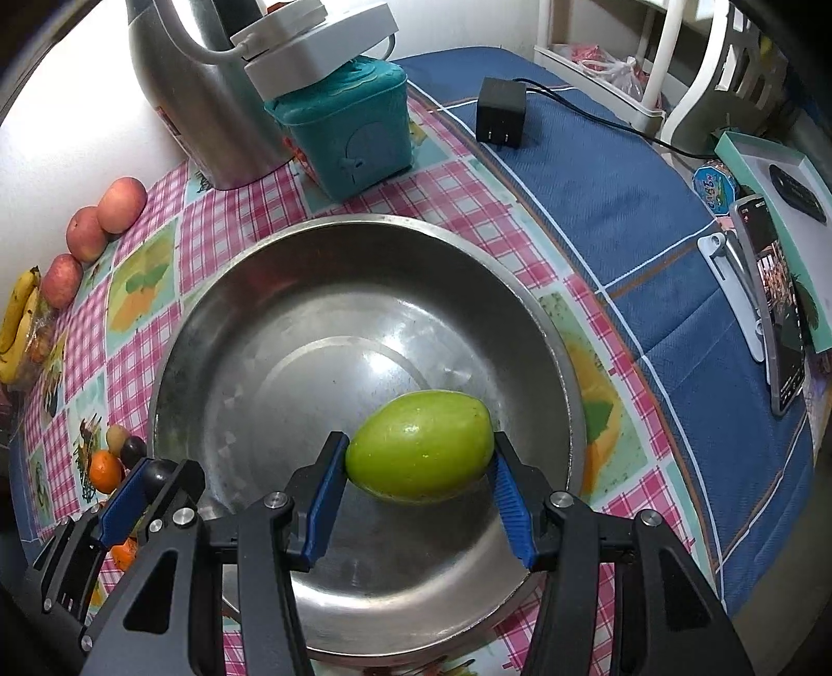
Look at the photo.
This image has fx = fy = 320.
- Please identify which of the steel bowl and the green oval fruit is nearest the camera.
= green oval fruit
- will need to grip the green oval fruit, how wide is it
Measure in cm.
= 5
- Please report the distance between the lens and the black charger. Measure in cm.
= 18
